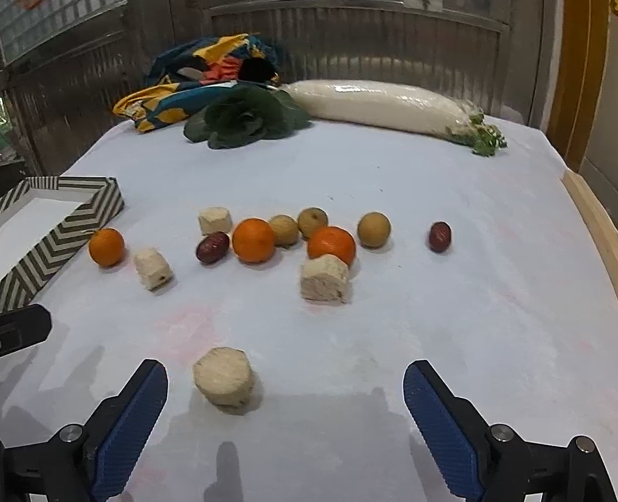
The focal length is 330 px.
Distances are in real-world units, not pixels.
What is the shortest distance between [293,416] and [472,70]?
695 millimetres

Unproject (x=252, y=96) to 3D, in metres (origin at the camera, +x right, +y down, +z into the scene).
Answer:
(-0.072, -0.209, 0.401)

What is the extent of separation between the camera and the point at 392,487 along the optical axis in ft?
0.403

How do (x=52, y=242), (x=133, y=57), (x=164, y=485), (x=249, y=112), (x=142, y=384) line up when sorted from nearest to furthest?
(x=142, y=384) < (x=164, y=485) < (x=52, y=242) < (x=249, y=112) < (x=133, y=57)

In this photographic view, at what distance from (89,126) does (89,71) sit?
18.8cm

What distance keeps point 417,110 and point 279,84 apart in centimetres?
30.6

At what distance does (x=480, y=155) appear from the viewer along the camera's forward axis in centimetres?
40.2

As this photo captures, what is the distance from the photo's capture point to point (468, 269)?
9.29 inches

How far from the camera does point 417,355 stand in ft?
0.593

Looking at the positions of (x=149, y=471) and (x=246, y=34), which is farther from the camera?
(x=246, y=34)

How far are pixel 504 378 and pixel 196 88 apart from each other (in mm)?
597

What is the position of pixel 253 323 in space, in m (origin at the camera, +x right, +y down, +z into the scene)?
(-0.035, 0.046, 0.201)

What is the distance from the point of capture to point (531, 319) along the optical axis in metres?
0.196

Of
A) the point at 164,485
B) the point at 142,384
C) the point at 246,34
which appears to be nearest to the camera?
the point at 142,384

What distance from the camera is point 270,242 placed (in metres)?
0.233

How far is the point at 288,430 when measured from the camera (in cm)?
14.7

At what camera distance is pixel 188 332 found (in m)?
0.194

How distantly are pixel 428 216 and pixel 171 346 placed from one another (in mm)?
239

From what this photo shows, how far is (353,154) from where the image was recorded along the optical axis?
0.386 m

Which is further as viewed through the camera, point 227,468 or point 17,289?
point 17,289

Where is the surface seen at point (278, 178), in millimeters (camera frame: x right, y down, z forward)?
(-32, -77, 342)

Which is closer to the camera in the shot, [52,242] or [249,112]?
[52,242]

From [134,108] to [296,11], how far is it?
1.223 feet
